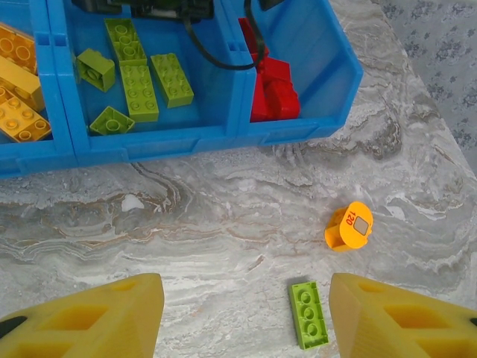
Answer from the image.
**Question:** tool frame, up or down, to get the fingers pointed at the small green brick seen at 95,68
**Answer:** Move up.

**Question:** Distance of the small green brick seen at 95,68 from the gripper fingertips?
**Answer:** I'd put it at 301 millimetres.

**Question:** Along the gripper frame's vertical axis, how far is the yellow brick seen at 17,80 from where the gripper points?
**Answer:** Shift 39 millimetres up.

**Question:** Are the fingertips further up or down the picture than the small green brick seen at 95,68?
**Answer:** The fingertips are further down in the picture.

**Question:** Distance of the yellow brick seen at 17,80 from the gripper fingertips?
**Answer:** I'd put it at 305 millimetres.

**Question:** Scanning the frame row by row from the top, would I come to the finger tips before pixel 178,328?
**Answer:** Yes.

